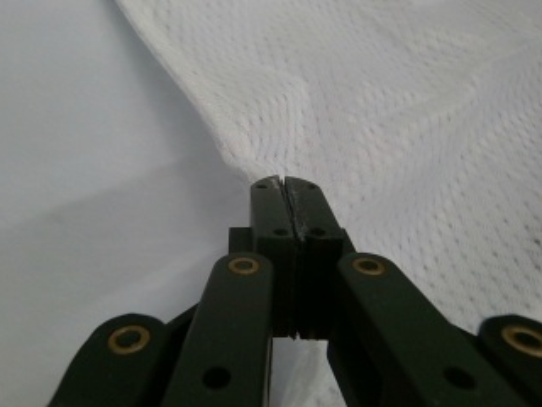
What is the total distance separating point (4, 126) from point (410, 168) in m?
0.188

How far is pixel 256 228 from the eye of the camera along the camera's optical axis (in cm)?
8.4

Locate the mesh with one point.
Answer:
(412, 109)

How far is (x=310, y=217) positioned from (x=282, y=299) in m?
0.020

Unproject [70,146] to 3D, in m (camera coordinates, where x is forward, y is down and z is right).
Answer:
(0.147, -0.024, -0.084)

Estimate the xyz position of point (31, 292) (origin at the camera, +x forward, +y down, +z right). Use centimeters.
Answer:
(12.4, 3.2, -8.5)

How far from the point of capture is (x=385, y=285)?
0.069 meters

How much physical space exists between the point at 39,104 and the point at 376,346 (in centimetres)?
15.8

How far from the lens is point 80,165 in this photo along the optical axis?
147 millimetres

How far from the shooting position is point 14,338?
117 mm

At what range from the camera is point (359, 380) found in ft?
0.229

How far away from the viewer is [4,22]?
0.150 metres

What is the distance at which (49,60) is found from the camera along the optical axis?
155mm

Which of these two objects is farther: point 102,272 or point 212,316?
point 102,272

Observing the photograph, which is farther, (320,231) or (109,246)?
(109,246)

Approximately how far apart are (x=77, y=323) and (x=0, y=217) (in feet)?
0.156

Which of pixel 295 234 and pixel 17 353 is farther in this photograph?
pixel 17 353

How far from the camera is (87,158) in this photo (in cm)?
14.9
